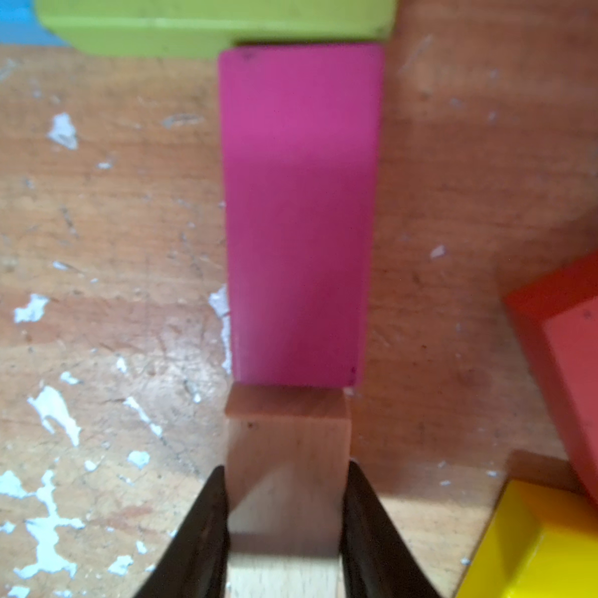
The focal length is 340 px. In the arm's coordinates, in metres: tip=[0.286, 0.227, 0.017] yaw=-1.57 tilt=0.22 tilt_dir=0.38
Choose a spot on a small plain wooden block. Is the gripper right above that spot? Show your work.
Small plain wooden block: pixel (288, 426)
Where the gripper would land: (289, 483)
Offset right in the picture ≈ 0.001 m
Offset up in the picture ≈ 0.026 m
Picture right, in the arm's axes = (cos(yaw), sin(yaw)) = (cos(-1.57), sin(-1.57)) = (0.001, -1.000)
Picture up, in the arm's axes = (-sin(yaw), cos(yaw)) = (1.000, 0.001)
Move = offset right * picture right + offset up * picture up = 0.001 * (0.001, -1.000) + 0.026 * (1.000, 0.001) = (0.026, -0.001) m
New position = tip + move = (0.286, 0.227) + (0.026, -0.001) = (0.312, 0.226) m
Distance to move = sqrt(0.026^2 + (-0.001)^2) = 0.026 m
Lined up (within 0.02 m)? 0.026 >= 0.02, so no
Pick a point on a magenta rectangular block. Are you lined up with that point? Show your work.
Magenta rectangular block: pixel (318, 167)
Where the gripper would land: (289, 483)
Offset right in the picture ≈ 0.006 m
Offset up in the picture ≈ 0.079 m
Picture right, in the arm's axes = (cos(yaw), sin(yaw)) = (cos(-1.57), sin(-1.57)) = (0.001, -1.000)
Picture up, in the arm's axes = (-sin(yaw), cos(yaw)) = (1.000, 0.001)
Move = offset right * picture right + offset up * picture up = 0.006 * (0.001, -1.000) + 0.079 * (1.000, 0.001) = (0.079, -0.006) m
New position = tip + move = (0.286, 0.227) + (0.079, -0.006) = (0.365, 0.221) m
Distance to move = sqrt(0.079^2 + (-0.006)^2) = 0.079 m
Lined up (within 0.02 m)? 0.079 >= 0.02, so no
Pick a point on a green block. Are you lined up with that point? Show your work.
Green block: pixel (109, 28)
Where the gripper would land: (289, 483)
Offset right in the picture ≈ -0.031 m
Offset up in the picture ≈ 0.100 m
Picture right, in the arm's axes = (cos(yaw), sin(yaw)) = (cos(-1.57), sin(-1.57)) = (0.001, -1.000)
Picture up, in the arm's axes = (-sin(yaw), cos(yaw)) = (1.000, 0.001)
Move = offset right * picture right + offset up * picture up = -0.031 * (0.001, -1.000) + 0.100 * (1.000, 0.001) = (0.100, 0.031) m
New position = tip + move = (0.286, 0.227) + (0.100, 0.031) = (0.386, 0.258) m
Distance to move = sqrt(0.100^2 + 0.031^2) = 0.105 m
Lined up (within 0.02 m)? 0.105 >= 0.02, so no
